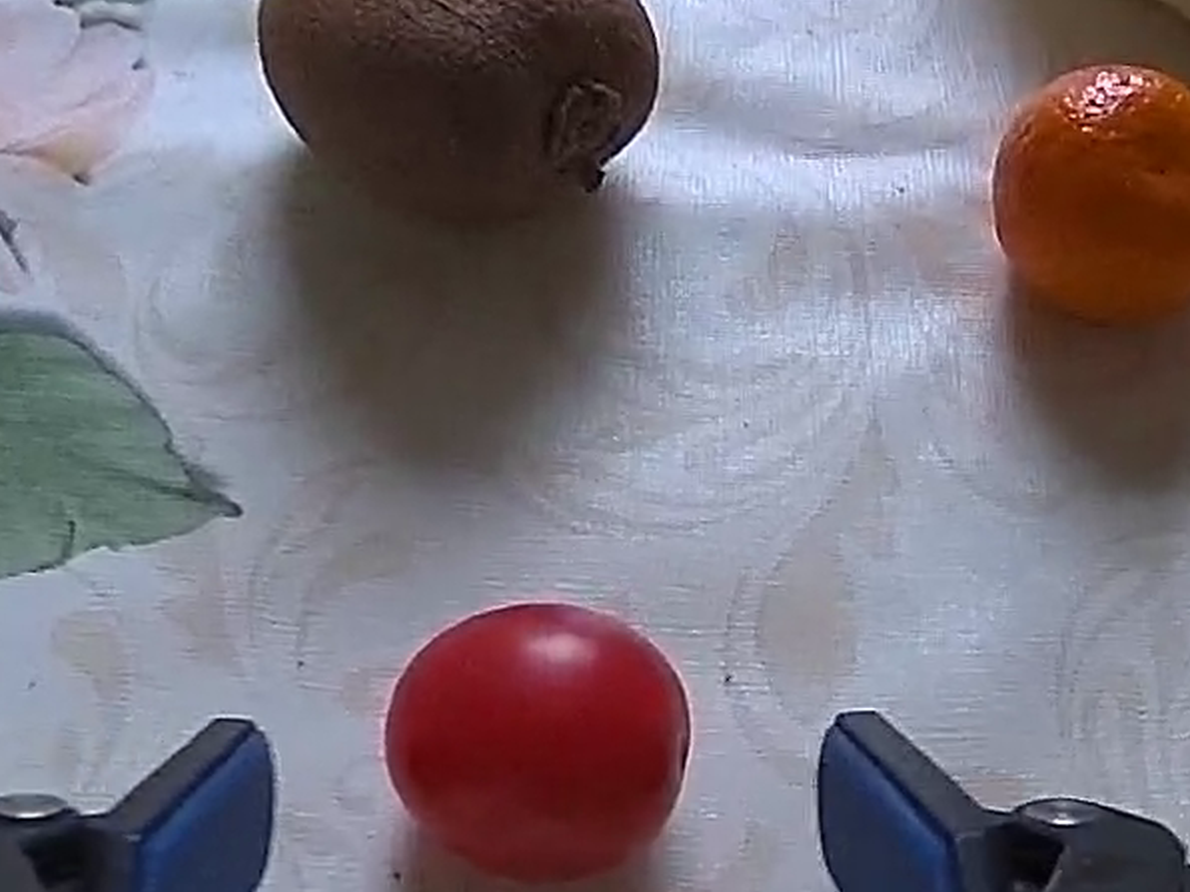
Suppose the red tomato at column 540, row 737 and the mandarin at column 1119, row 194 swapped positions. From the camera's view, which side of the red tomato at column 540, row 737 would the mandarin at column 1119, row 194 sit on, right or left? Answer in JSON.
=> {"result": "left"}
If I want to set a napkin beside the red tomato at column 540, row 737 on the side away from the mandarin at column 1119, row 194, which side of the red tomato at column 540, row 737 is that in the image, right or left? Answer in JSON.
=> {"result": "left"}
